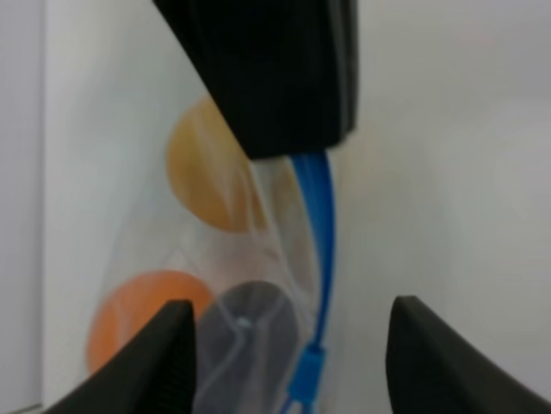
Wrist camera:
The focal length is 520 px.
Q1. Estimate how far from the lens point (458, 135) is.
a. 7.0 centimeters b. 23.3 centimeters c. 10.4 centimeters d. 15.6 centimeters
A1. b. 23.3 centimeters

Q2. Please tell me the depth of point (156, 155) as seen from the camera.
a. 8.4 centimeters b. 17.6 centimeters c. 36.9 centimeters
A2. c. 36.9 centimeters

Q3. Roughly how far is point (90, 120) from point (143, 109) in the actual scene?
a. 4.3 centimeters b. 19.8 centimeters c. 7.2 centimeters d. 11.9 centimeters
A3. c. 7.2 centimeters

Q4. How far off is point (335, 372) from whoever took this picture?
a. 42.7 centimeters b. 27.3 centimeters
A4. b. 27.3 centimeters

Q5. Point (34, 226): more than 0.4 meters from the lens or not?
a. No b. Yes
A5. b. Yes

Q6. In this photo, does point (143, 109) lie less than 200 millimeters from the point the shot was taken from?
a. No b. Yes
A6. a. No

